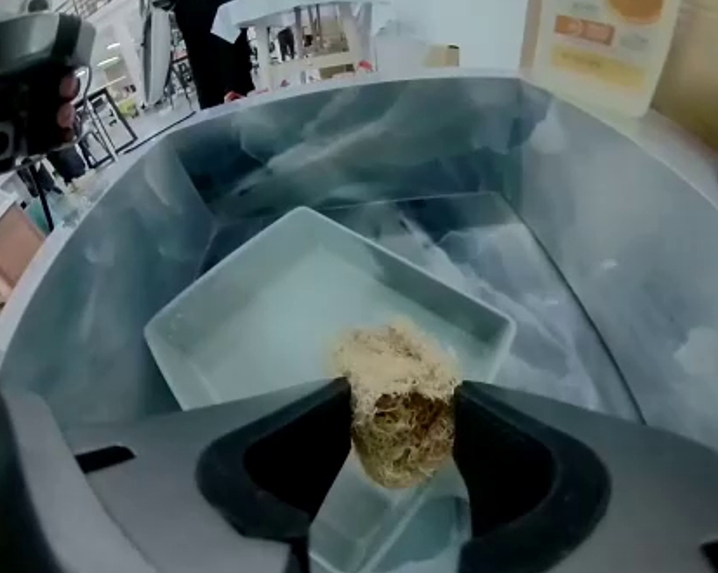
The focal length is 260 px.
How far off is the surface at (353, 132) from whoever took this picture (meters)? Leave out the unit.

0.217

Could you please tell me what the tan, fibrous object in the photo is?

It looks like a piece of loofah or a similar fibrous scrubbing sponge.

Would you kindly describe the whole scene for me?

A gripper is holding a tan, fibrous object above a pale, angular dish inside a grey-blue, marbled basin. A container with an orange and yellow label stands by the edge of the basin. In the background there is a bright room with furniture and some people partly in view.

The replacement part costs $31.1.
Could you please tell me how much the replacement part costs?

It costs $31.1.

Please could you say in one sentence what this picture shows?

The picture shows a gripper holding a tan, fibrous scrubber over a pale dish in a marbled sink.

